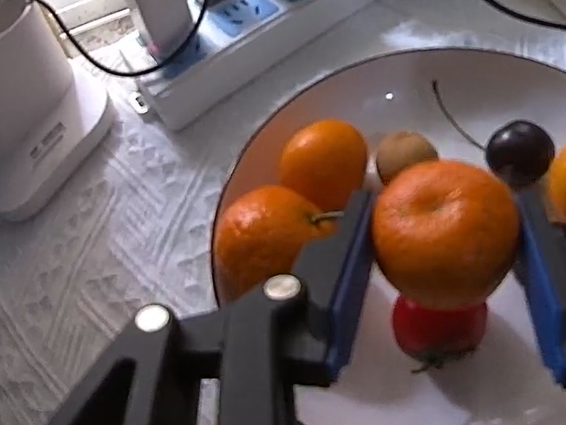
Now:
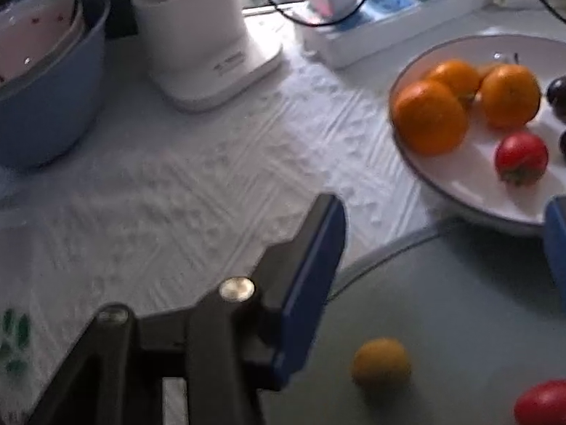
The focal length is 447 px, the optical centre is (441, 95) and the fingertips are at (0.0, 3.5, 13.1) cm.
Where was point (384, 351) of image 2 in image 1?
out of view
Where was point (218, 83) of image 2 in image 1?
[34, 178]
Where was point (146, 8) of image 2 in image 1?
out of view
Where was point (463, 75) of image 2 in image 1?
[335, 153]
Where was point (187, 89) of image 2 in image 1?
[4, 192]
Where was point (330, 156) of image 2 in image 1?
[163, 294]
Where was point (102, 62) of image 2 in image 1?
out of view
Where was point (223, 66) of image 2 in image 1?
[40, 150]
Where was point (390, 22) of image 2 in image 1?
[242, 47]
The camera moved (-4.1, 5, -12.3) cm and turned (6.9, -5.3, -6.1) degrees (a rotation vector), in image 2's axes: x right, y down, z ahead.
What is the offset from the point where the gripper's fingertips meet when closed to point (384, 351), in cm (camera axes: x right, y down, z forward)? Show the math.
Same point in image 1: out of view, so can't triangulate
Depth by eye ≈ 15.4 cm
Right of the camera ≈ -2.2 cm
Down from the camera ≈ 10.1 cm
Offset = (right, down, depth) - fingertips = (-2.2, 10.1, 15.4) - (0.0, 3.5, 13.1) = (-2.2, 6.6, 2.3) cm
If I closed now, would that point be between the fingertips? no
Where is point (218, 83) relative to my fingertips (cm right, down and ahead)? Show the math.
Same point in image 1: (34, 178)
Lens distortion: too large to triangulate
Depth by eye ≈ 29.2 cm
Right of the camera ≈ -16.0 cm
Down from the camera ≈ -0.9 cm
Offset = (right, down, depth) - fingertips = (-16.0, -0.9, 29.2) - (0.0, 3.5, 13.1) = (-16.0, -4.4, 16.1) cm
If I closed now, would that point be between the fingertips? no
